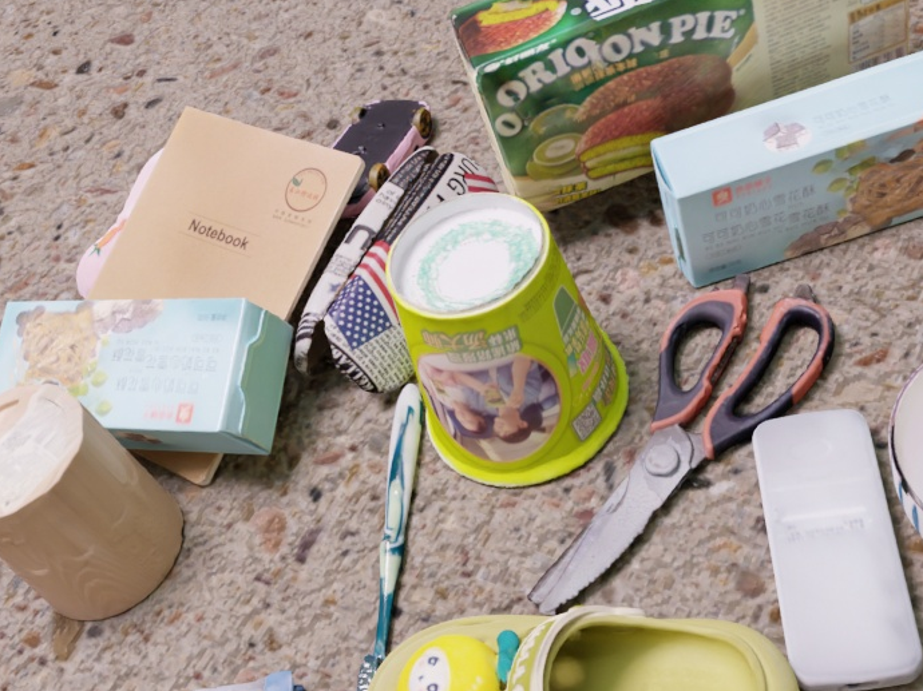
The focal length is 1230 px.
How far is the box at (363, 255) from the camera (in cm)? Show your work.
Edges: (459, 153), (353, 383)
Physical size across the line of sight ≈ 14.6 cm
Apparent size = sqrt((459 - 353)^2 + (383 - 153)^2) = 253 px
Depth = focal length * physical size / apparent size = 1230 * 14.6 / 253 = 71.0 cm
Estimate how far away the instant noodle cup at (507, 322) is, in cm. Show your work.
Edges: (466, 194), (543, 484)
Physical size across the line of sight ≈ 15.0 cm
Apparent size = sqrt((543 - 466)^2 + (484 - 194)^2) = 300 px
Depth = focal length * physical size / apparent size = 1230 * 15.0 / 300 = 61.5 cm
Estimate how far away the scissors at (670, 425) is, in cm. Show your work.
Edges: (527, 598), (834, 328)
Physical size across the line of sight ≈ 20.6 cm
Apparent size = sqrt((834 - 527)^2 + (598 - 328)^2) = 409 px
Depth = focal length * physical size / apparent size = 1230 * 20.6 / 409 = 62.0 cm
